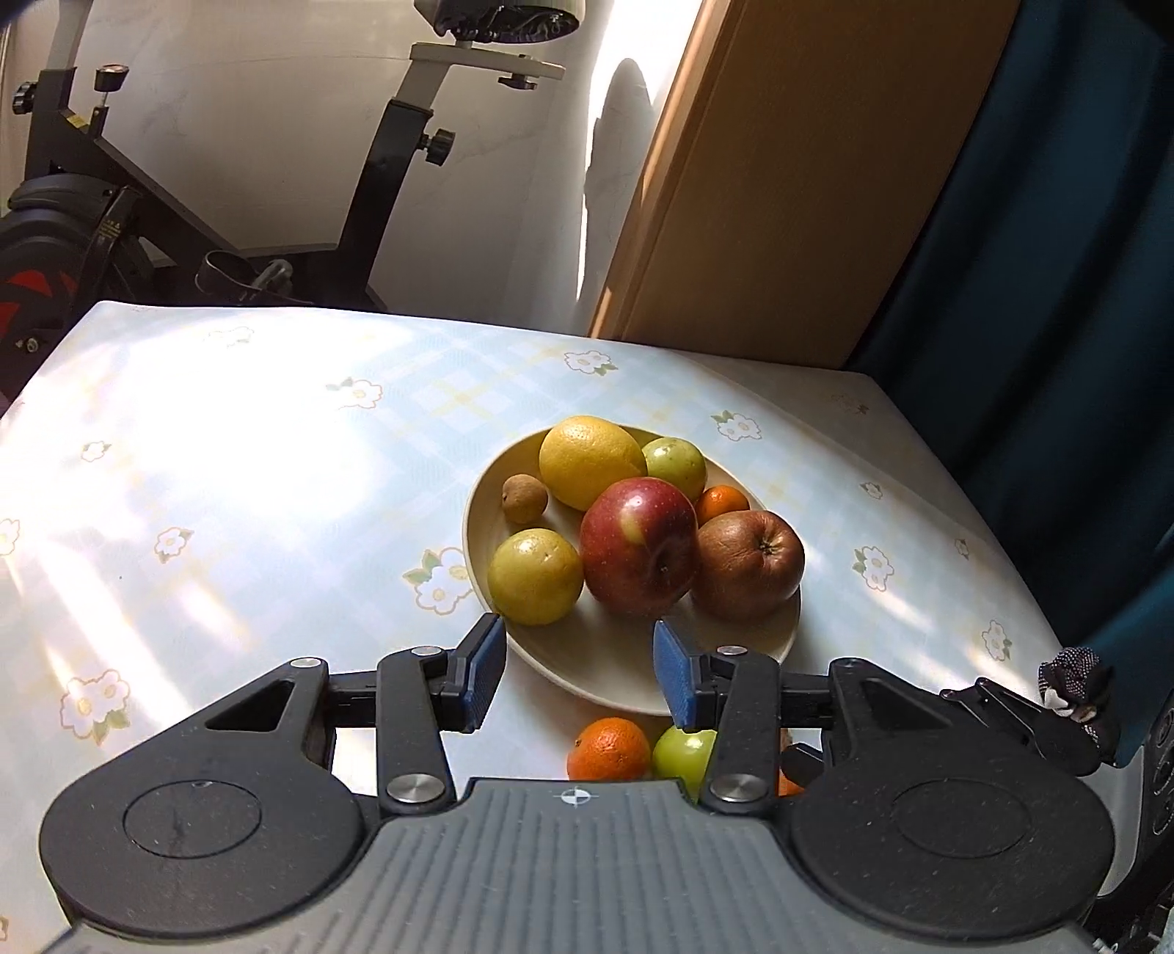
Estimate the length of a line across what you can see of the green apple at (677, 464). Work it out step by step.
True span: about 4.3 cm
Endpoints: (646, 445), (705, 481)
Apparent span = sqrt((705 - 646)^2 + (481 - 445)^2) = 69 px
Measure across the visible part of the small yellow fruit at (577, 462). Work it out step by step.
True span: about 5.5 cm
Endpoints: (544, 483), (628, 433)
Apparent span = sqrt((628 - 544)^2 + (483 - 433)^2) = 98 px
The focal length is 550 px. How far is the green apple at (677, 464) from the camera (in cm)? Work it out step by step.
Depth = focal length * true span / apparent span = 550 * 4.3 / 69 = 34.3 cm
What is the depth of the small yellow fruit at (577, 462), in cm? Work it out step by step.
Depth = focal length * true span / apparent span = 550 * 5.5 / 98 = 30.9 cm
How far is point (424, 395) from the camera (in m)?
0.376
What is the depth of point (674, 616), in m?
0.299
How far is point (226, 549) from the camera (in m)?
0.253
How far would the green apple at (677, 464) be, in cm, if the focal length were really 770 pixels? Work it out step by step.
Depth = focal length * true span / apparent span = 770 * 4.3 / 69 = 48.0 cm
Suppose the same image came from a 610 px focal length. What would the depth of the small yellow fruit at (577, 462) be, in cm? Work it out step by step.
Depth = focal length * true span / apparent span = 610 * 5.5 / 98 = 34.2 cm
